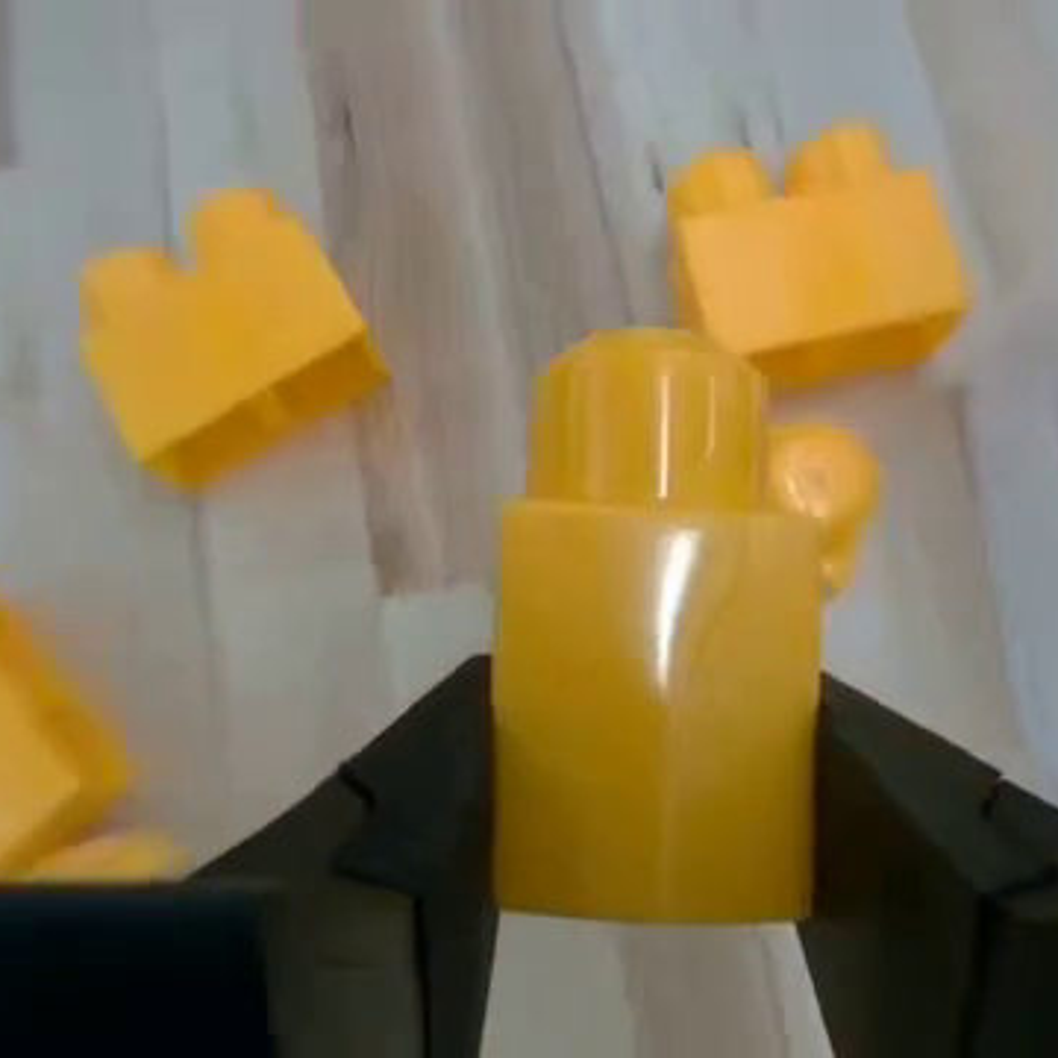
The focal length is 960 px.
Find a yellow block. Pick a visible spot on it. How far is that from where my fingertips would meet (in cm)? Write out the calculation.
Where the fingertips would meet: pixel (645, 698), depth ~ 10.9 cm
Yellow block: pixel (653, 692), depth ~ 8.7 cm
Ahead = object depth - fingertip depth = 8.7 - 10.9 = -2.2 cm
Right of the fingertips ~ -0.1 cm
Down from the fingertips ~ -0.4 cm
Straight-line distance = sqrt(ahead**2 + right**2 + down**2) = sqrt((-2.2)**2 + (-0.1)**2 + (-0.4)**2) = 2.2 cm
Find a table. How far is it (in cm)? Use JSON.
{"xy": [271, 662], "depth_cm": 24.5}
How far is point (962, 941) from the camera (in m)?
0.063
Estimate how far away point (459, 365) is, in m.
0.260
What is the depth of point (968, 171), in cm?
26.5
